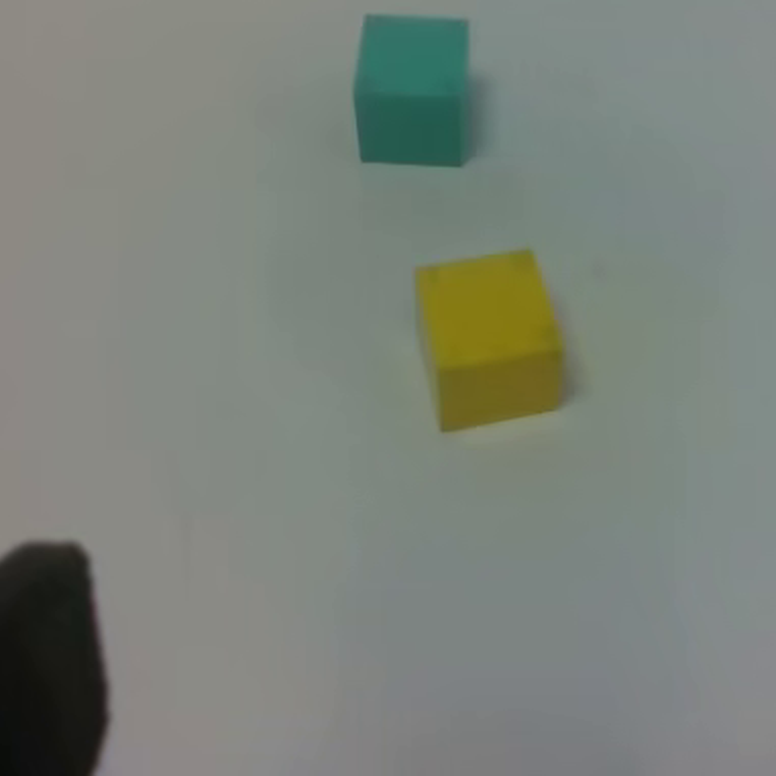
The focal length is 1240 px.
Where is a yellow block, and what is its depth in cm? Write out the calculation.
Location: (487, 335)
Opposite edges: (478, 258), (508, 418)
Apparent size = sqrt((508 - 478)^2 + (418 - 258)^2) = 163 px
Real size ≈ 5.5 cm
Distance = focal length * real size / apparent size = 1240 * 5.5 / 163 = 41.8 cm
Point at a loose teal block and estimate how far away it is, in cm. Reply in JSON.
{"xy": [414, 86], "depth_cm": 47.1}
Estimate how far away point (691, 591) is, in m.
0.383
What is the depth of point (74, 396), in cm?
42.4
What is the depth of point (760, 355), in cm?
44.1
